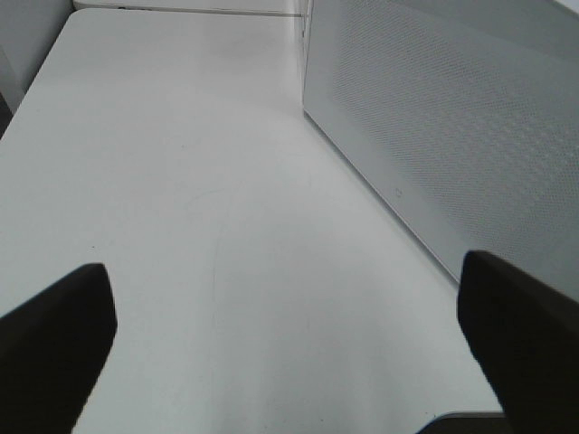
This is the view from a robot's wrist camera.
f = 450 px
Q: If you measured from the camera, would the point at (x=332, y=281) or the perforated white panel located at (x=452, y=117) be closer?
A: The perforated white panel located at (x=452, y=117)
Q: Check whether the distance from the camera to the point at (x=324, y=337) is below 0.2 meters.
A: No
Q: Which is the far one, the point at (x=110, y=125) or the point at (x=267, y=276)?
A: The point at (x=110, y=125)
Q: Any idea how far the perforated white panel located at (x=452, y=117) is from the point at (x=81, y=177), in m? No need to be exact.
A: Roughly 0.36 meters
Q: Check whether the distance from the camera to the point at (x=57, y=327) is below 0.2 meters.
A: Yes
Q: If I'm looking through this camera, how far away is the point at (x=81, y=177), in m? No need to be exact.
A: Roughly 0.46 meters
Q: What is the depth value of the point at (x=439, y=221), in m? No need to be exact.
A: Roughly 0.39 meters
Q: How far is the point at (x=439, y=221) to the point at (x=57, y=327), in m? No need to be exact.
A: Roughly 0.35 meters
